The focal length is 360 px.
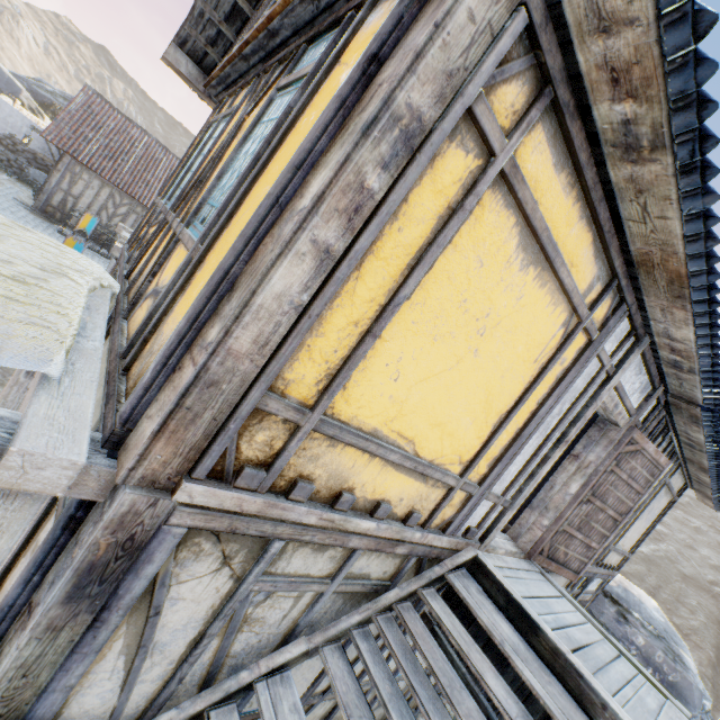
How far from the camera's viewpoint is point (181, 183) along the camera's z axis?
4.65m

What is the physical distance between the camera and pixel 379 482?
263 centimetres

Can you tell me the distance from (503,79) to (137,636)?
357 centimetres

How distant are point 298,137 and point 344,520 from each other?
2.42 meters

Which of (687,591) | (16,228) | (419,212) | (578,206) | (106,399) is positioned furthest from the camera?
(687,591)

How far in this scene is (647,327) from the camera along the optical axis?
3.61 m

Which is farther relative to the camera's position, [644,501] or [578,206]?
[644,501]

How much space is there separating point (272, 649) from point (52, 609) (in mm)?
1737

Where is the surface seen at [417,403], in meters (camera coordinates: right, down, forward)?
(0.40, 0.30, 2.47)

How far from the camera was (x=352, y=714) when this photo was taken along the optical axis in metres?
2.45

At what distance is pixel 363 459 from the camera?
2.44 meters

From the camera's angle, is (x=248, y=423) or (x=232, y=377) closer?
(x=232, y=377)

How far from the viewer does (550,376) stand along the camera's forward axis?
3.22 m

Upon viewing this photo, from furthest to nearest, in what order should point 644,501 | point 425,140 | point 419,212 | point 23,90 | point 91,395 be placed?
1. point 23,90
2. point 644,501
3. point 91,395
4. point 419,212
5. point 425,140

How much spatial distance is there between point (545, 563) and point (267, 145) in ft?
18.9

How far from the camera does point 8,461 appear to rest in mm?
1412

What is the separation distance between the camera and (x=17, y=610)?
185 cm

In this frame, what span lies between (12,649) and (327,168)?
270 cm

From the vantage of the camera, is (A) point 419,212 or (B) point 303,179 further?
(A) point 419,212

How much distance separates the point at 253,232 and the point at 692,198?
7.73 feet

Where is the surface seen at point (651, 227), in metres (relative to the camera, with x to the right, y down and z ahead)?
(1.88, -0.85, 2.32)

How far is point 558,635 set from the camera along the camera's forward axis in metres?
3.22

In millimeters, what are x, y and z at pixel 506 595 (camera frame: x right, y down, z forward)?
(1339, 2149, 3283)
